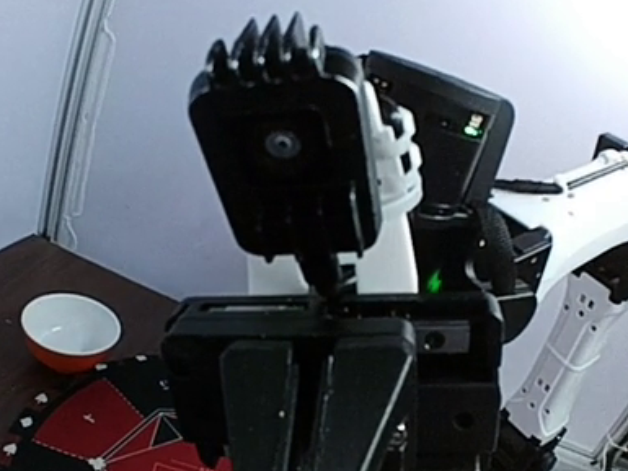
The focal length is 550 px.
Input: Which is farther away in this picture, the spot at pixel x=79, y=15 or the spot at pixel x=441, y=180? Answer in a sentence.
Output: Comparing the spot at pixel x=79, y=15 with the spot at pixel x=441, y=180, the object at greater depth is the spot at pixel x=79, y=15.
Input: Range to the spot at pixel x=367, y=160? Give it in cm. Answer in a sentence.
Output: The distance between the lens and the spot at pixel x=367, y=160 is 11.7 centimetres.
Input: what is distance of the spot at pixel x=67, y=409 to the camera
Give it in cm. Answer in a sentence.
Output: Looking through the camera, the spot at pixel x=67, y=409 is about 51.9 centimetres away.
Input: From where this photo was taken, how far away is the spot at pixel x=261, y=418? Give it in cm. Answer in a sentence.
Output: The estimated depth of the spot at pixel x=261, y=418 from the camera is 12.2 centimetres.
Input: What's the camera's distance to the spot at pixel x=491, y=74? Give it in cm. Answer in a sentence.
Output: Along the camera's viewing axis, the spot at pixel x=491, y=74 is 67.1 centimetres out.
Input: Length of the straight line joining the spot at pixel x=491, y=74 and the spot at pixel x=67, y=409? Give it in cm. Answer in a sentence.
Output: Going straight from the spot at pixel x=491, y=74 to the spot at pixel x=67, y=409 covers 64.8 centimetres.
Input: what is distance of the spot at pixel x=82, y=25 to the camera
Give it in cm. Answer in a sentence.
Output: The camera sees the spot at pixel x=82, y=25 at a depth of 75.2 centimetres.
